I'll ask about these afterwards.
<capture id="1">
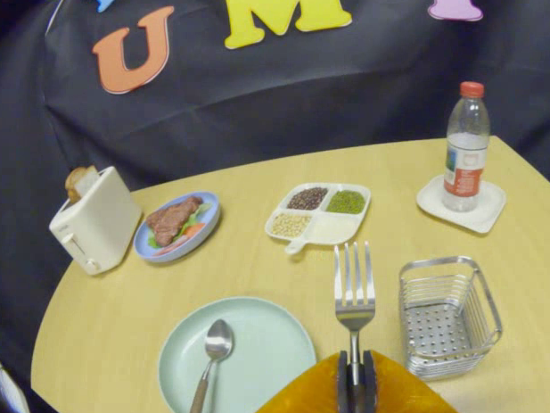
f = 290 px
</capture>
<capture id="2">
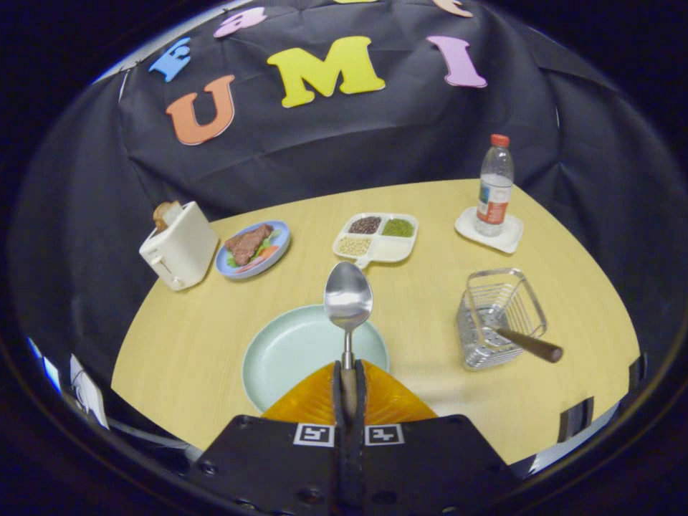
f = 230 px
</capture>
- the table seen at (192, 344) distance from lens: 0.336 meters.
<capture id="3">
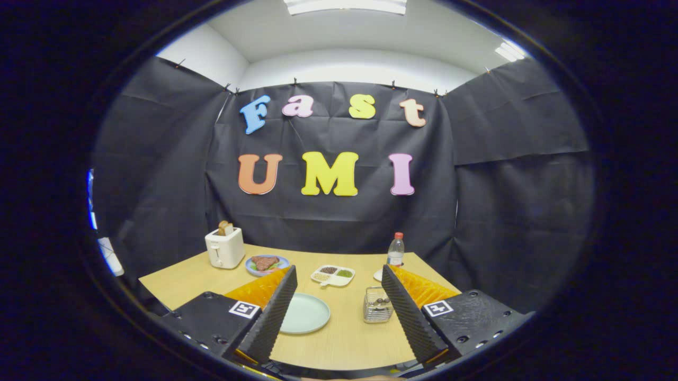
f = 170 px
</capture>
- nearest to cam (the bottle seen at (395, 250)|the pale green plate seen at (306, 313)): The pale green plate.
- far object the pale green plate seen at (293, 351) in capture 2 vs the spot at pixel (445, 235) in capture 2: The spot at pixel (445, 235) in capture 2.
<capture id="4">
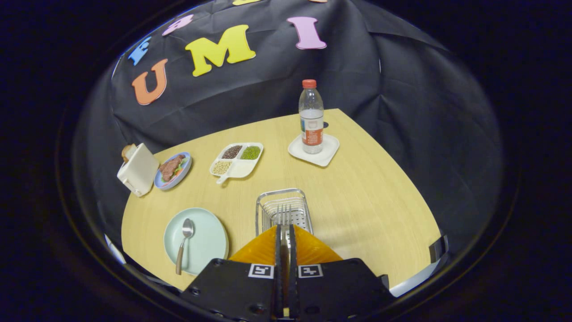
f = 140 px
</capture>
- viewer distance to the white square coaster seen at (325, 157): 0.389 meters.
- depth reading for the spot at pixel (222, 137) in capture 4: 0.579 meters.
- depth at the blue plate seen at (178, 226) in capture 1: 0.554 meters.
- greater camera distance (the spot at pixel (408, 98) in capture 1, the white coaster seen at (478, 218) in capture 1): The spot at pixel (408, 98) in capture 1.
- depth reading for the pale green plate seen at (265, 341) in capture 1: 0.304 meters.
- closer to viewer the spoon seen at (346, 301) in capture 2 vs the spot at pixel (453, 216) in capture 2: The spoon seen at (346, 301) in capture 2.
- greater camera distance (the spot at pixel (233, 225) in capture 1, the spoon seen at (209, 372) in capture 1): The spot at pixel (233, 225) in capture 1.
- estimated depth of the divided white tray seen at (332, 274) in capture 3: 0.618 meters.
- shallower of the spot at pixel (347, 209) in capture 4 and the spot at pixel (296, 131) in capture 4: The spot at pixel (347, 209) in capture 4.
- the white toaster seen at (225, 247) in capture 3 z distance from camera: 0.522 meters.
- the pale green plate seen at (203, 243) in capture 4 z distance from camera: 0.229 meters.
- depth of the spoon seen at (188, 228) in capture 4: 0.250 meters.
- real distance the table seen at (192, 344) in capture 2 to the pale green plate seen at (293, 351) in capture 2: 0.222 meters.
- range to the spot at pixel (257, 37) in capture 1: 0.690 meters.
